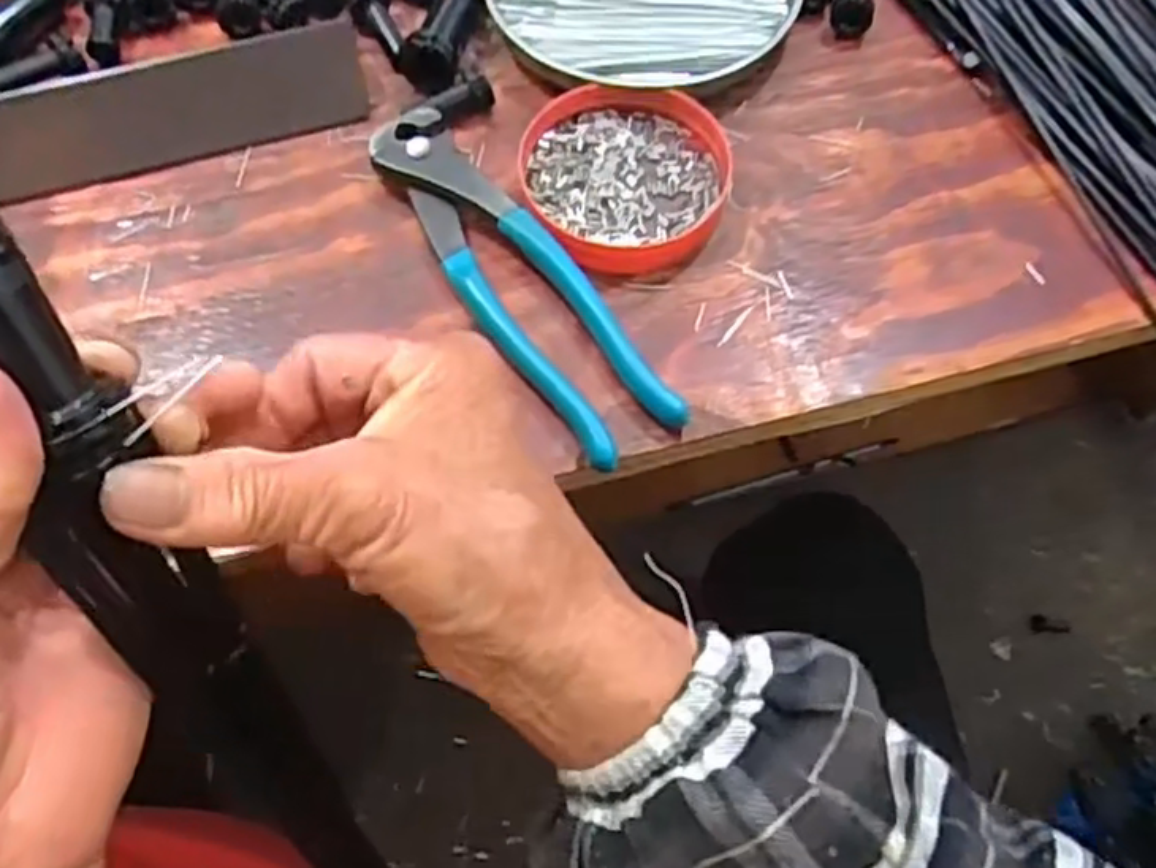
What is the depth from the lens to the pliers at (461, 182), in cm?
36.6
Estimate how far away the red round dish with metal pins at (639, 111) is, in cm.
38.5
